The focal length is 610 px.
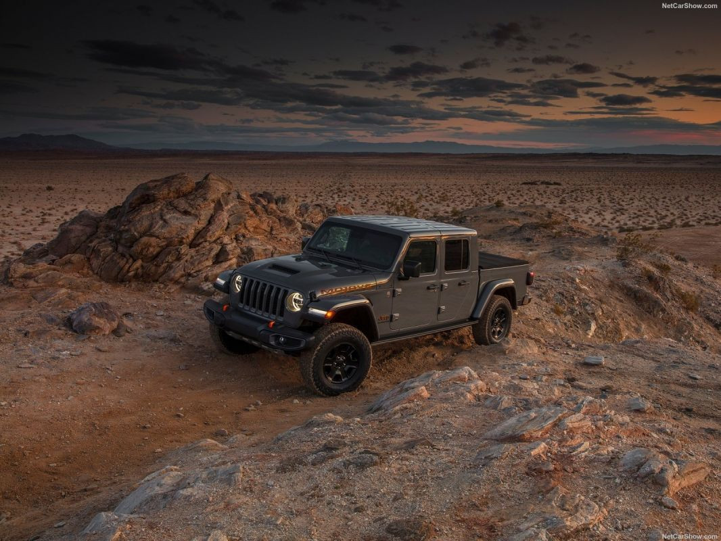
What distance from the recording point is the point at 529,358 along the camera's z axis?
9352mm

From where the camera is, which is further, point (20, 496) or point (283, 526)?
point (20, 496)

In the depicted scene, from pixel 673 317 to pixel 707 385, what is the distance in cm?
622

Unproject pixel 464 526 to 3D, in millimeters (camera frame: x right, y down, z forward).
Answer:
(739, 1823, 4379)

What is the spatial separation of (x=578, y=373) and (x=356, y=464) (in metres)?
4.71

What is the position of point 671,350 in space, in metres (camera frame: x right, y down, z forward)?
(5.37, 1.39, 10.63)

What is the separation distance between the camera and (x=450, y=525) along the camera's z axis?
440 cm

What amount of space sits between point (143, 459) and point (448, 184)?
59.7 meters

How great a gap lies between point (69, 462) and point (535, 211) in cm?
2154

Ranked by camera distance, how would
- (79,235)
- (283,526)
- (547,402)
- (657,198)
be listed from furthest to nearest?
1. (657,198)
2. (79,235)
3. (547,402)
4. (283,526)

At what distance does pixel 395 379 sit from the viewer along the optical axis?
9.08 meters

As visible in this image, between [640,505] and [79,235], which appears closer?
[640,505]

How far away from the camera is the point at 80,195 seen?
42375 millimetres

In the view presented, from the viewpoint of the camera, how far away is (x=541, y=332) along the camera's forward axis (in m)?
12.2

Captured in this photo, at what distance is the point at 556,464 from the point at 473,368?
12.0 ft

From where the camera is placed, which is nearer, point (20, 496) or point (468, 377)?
point (20, 496)

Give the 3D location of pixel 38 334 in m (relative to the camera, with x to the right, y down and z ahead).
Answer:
(-5.03, 1.00, 9.60)

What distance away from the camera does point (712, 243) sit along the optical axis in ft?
79.0

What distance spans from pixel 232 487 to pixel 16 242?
62.3ft

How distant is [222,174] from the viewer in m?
75.5

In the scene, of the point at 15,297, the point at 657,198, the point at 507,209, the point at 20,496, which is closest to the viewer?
the point at 20,496

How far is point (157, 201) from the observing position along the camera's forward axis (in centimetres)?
1451

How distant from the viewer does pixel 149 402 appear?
8.04 meters
